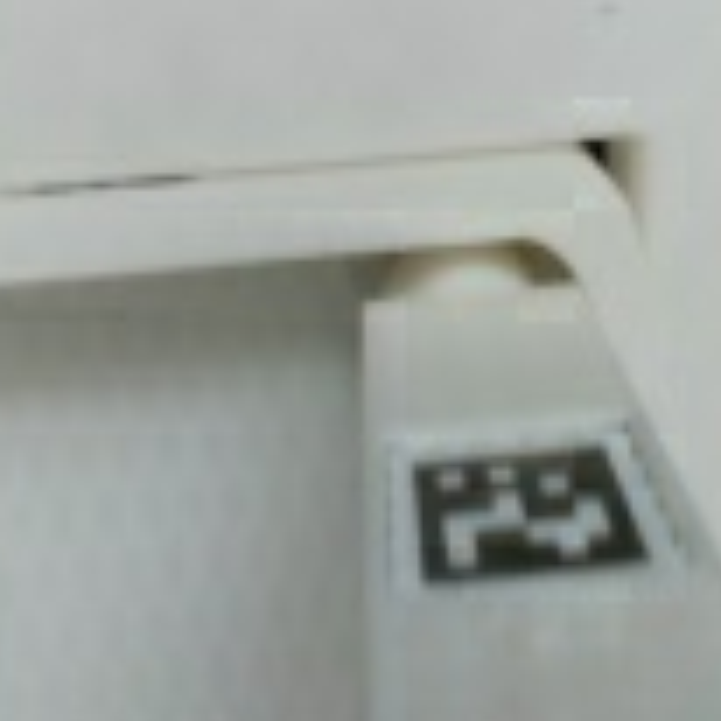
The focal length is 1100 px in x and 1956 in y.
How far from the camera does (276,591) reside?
0.190 metres

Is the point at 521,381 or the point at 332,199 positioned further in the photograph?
the point at 332,199

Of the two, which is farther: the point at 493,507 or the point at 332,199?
the point at 332,199

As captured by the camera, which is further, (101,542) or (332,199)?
(101,542)

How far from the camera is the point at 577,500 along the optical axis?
4.28 inches

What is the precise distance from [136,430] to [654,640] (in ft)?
0.377

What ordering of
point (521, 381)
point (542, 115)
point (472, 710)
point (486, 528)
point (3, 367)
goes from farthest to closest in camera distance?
point (3, 367) → point (542, 115) → point (521, 381) → point (486, 528) → point (472, 710)

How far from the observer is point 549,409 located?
0.128 metres

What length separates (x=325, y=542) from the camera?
0.621ft

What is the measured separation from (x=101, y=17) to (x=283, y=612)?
0.217 ft

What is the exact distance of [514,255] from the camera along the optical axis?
6.34 inches

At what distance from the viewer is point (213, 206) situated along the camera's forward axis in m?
0.157

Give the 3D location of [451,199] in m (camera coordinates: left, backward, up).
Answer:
(-0.013, -0.157, 0.013)

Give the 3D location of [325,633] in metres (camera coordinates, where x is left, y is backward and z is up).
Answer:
(0.006, -0.191, -0.026)

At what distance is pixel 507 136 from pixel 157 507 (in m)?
0.071

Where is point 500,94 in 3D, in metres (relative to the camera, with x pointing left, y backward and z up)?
(-0.020, -0.155, 0.021)

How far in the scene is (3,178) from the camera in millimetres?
157

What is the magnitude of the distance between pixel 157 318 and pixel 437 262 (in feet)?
0.163

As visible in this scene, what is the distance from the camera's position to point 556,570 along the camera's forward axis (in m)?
0.098

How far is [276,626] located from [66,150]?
6.0 centimetres

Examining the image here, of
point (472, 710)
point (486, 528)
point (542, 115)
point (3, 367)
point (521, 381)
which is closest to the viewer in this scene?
point (472, 710)

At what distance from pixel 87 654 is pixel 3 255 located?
4.9 centimetres

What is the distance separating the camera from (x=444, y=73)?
0.507ft
